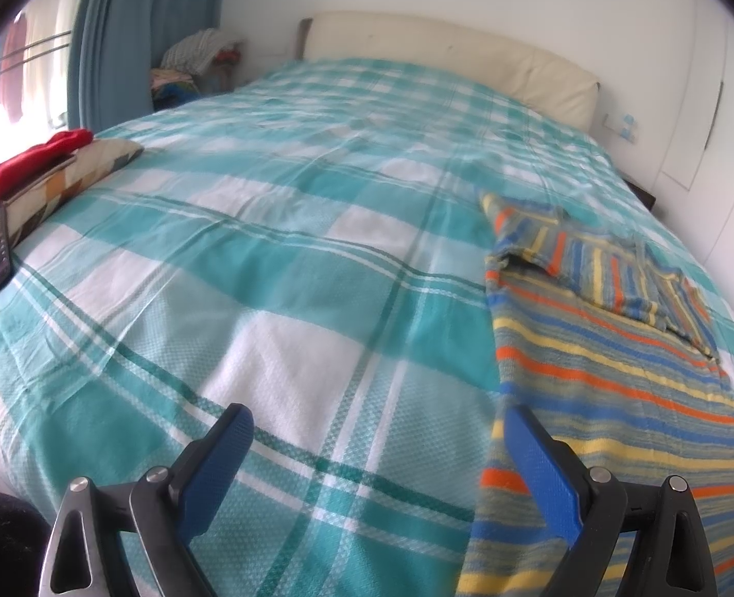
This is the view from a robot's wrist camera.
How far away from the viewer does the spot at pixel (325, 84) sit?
116.5 cm
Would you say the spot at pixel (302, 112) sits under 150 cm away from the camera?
Yes
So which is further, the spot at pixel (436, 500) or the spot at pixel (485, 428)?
The spot at pixel (485, 428)
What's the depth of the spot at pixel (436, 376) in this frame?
17.1 cm
